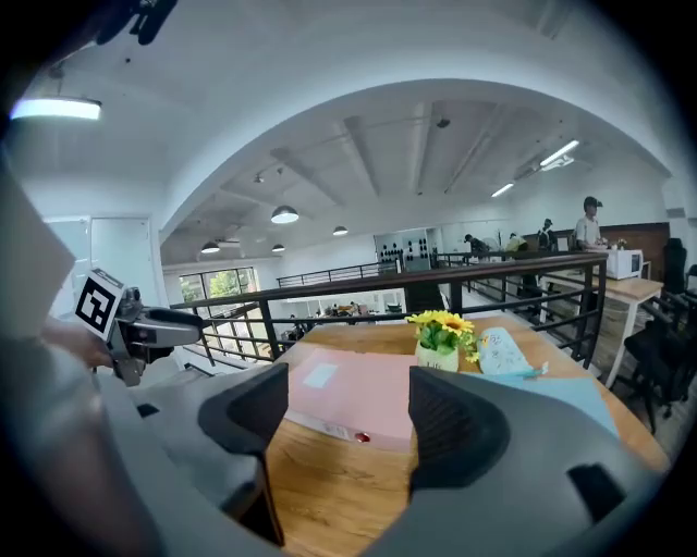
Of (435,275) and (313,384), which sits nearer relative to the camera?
(313,384)

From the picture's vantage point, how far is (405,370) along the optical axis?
0.352 meters

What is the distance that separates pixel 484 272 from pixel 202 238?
675.8 cm

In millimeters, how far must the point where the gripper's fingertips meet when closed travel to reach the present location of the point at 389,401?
250

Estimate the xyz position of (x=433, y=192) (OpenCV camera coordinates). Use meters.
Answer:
(3.200, -3.519, 5.259)

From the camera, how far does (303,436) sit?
259 millimetres

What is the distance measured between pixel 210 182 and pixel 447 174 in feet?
19.067

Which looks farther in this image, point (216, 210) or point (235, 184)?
point (216, 210)

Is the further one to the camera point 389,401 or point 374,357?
point 374,357

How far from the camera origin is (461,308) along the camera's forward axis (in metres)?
0.754

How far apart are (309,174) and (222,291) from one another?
5337mm

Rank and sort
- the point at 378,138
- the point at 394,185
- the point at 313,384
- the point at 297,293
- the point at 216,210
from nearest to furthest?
the point at 313,384
the point at 297,293
the point at 378,138
the point at 216,210
the point at 394,185

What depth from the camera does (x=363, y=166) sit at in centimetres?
367.2

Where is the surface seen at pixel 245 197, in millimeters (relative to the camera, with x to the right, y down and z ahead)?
(-2644, -2283, 3535)

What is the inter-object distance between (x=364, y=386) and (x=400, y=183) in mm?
6158

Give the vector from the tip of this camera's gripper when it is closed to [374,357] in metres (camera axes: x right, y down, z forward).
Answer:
(0.078, 0.144, 0.323)

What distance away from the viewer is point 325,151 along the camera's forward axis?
3.014m

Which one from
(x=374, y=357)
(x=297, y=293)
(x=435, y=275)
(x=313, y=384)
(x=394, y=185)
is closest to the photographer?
(x=313, y=384)

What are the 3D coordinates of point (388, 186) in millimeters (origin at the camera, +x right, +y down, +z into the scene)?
(1386, -3460, 5128)

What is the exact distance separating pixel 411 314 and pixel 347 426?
706mm

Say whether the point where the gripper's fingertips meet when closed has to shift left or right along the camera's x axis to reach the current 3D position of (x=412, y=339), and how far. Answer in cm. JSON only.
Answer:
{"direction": "right", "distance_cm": 25.2}

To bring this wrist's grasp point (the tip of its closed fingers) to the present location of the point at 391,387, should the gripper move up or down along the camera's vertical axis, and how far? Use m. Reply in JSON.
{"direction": "down", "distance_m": 0.161}

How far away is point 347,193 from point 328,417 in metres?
6.002

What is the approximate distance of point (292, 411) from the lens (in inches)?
10.91

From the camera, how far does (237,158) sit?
993mm

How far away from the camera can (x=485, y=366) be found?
0.338 meters

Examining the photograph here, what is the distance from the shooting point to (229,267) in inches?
215.48
